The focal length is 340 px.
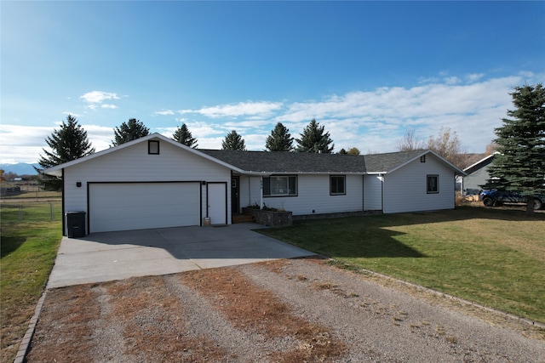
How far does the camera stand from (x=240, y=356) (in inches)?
161

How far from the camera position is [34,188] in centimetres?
6262

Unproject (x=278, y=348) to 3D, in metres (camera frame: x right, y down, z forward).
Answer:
(0.08, 2.09, 4.27)

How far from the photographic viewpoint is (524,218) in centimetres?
1886

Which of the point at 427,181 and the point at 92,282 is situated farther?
the point at 427,181

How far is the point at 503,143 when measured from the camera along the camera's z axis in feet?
69.8

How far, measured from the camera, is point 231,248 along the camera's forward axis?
10.6m

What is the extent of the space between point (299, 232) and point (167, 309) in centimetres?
845

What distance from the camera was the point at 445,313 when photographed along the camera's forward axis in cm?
539

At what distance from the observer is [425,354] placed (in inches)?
163

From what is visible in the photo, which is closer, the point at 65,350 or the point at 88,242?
the point at 65,350

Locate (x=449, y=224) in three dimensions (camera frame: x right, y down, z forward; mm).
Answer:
(8176, 2010, 15906)

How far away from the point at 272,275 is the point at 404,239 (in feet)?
20.9

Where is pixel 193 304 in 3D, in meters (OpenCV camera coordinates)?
(-1.33, 2.09, 5.82)

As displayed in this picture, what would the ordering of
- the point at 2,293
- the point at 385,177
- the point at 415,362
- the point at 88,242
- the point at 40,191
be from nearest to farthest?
the point at 415,362 < the point at 2,293 < the point at 88,242 < the point at 385,177 < the point at 40,191

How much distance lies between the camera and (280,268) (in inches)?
325

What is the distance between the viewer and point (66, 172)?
42.8ft

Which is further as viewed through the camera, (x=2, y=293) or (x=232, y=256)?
(x=232, y=256)

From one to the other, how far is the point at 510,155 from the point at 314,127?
27.2m

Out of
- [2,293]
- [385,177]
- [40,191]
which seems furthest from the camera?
[40,191]

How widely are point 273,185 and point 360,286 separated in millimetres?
11985

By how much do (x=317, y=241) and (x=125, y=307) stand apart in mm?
7104

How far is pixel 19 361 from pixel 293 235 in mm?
9755
